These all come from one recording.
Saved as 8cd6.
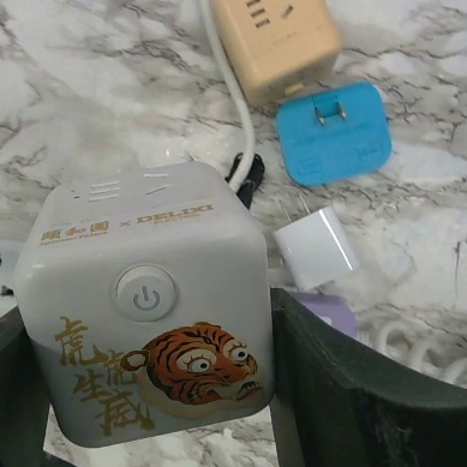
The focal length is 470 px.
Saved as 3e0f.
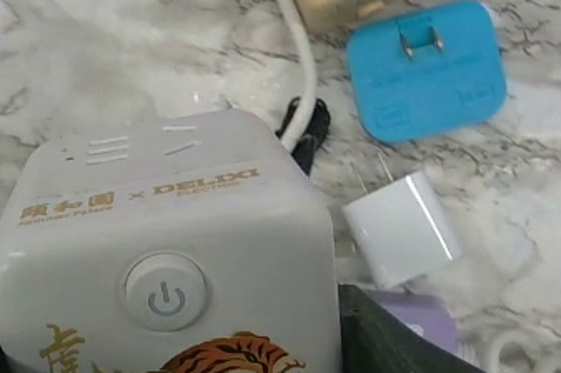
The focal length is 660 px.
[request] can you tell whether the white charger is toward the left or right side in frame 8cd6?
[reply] Left
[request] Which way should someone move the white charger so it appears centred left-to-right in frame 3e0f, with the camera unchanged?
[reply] Right
